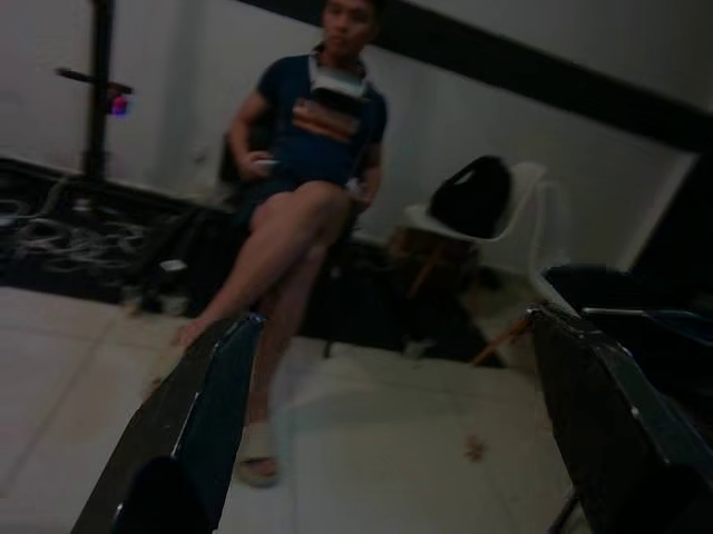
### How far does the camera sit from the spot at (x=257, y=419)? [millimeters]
1083 mm

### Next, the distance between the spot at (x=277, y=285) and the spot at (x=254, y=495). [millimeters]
457 mm

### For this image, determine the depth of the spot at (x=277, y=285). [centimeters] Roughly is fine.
105 cm

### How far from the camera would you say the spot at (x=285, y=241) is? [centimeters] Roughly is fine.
99 cm

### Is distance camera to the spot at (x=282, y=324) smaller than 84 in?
yes

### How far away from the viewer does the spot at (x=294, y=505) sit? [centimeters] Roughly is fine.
96 cm

